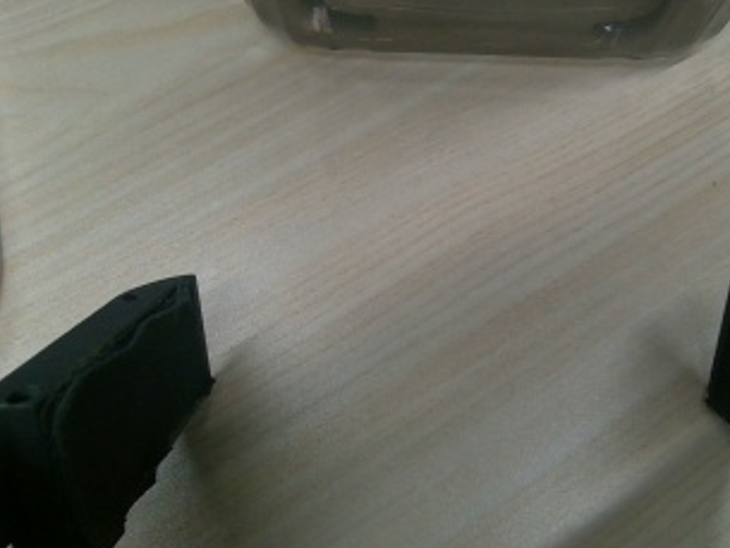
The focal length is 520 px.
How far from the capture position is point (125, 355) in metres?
0.070

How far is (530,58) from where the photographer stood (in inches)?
5.19

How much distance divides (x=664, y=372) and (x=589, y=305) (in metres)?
0.019

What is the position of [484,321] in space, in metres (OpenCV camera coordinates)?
(0.024, 0.010, 0.104)

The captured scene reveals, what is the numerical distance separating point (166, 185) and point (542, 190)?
3.41 inches

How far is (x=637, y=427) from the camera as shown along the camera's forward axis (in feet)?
0.303

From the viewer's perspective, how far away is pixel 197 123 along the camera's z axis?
0.131 m

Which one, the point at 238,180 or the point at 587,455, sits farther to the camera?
the point at 238,180

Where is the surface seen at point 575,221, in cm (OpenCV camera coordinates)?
(4.7, -1.2, 11.1)

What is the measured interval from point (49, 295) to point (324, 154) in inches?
2.61

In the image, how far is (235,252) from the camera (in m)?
0.116

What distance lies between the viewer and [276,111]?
0.131 metres

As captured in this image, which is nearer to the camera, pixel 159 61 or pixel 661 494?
pixel 661 494

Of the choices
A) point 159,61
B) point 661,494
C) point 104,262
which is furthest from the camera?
point 159,61

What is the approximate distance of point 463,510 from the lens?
0.090 metres

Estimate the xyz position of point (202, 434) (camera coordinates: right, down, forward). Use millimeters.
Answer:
(-30, 30, 100)

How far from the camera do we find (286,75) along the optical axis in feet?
0.445

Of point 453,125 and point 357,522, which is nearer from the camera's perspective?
point 357,522

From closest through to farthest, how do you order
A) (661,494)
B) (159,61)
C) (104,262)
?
(661,494) → (104,262) → (159,61)

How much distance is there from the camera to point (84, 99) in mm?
138

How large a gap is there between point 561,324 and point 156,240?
0.088 metres

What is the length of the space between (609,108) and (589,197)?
27 millimetres

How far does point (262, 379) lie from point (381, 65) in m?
0.084
